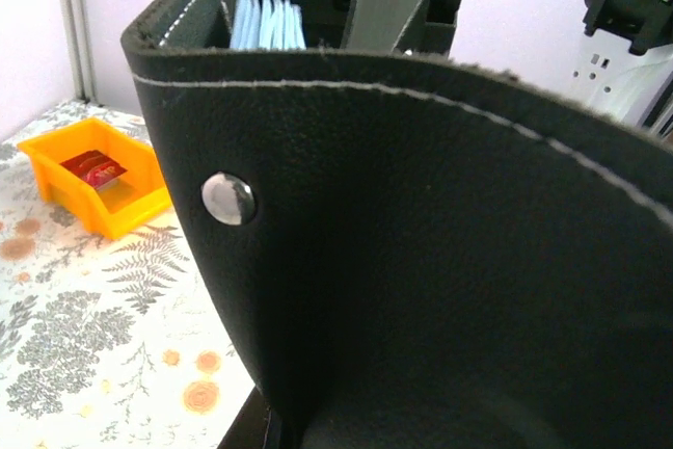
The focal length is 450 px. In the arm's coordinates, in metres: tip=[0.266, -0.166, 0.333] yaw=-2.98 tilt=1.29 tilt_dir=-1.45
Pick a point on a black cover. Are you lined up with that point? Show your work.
Black cover: at (469, 283)
Where the gripper would land if it went straight down: (304, 408)
Error right in the picture ≈ 0.011 m
Error up in the picture ≈ -0.014 m (as if seen from straight overhead; perspective puts the point's pixel above the landing spot)
Picture right, in the arm's axes = (cos(yaw), sin(yaw)) = (cos(-2.98), sin(-2.98)) = (-0.987, -0.161)
Picture up, in the arm's axes = (-sin(yaw), cos(yaw)) = (0.161, -0.987)
Move = error right · picture right + error up · picture up = 0.011 · (-0.987, -0.161) + (-0.014) · (0.161, -0.987) = (-0.013, 0.012) m
New position = tip + move = (0.266, -0.166) + (-0.013, 0.012) = (0.253, -0.154) m
Length of the move = √((-0.013)² + 0.012²) = 0.018 m
Lined up (within 0.02 m)? 0.018 < 0.02, so yes
